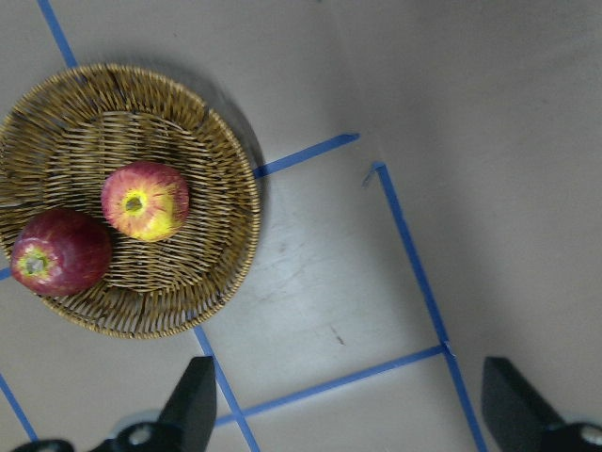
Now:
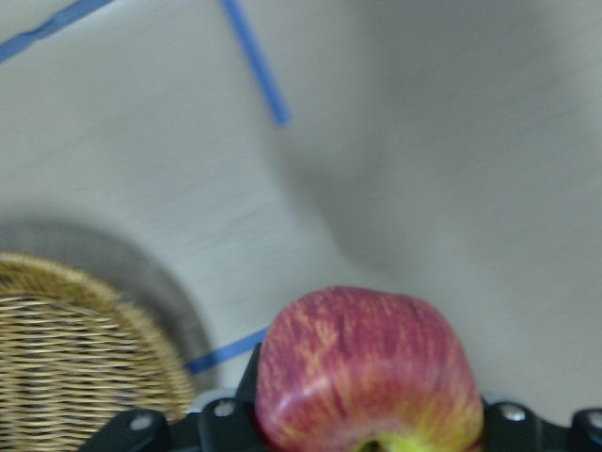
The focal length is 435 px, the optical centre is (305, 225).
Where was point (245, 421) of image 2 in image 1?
on the gripper
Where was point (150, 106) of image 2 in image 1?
out of view
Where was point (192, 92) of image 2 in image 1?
out of view
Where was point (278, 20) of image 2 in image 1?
out of view
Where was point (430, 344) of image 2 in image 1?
moved
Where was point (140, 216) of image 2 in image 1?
[217, 60]
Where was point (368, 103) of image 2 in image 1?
out of view
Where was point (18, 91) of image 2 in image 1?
out of view
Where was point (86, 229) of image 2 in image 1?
[177, 67]
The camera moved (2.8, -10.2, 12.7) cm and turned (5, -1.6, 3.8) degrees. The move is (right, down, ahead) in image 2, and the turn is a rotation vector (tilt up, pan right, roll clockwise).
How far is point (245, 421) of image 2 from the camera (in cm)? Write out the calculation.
In image 1: it moves with the camera, so can't triangulate
Depth: about 10.7 cm
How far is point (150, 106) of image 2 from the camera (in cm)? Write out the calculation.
In image 1: out of view, so can't triangulate
Depth: about 26.7 cm
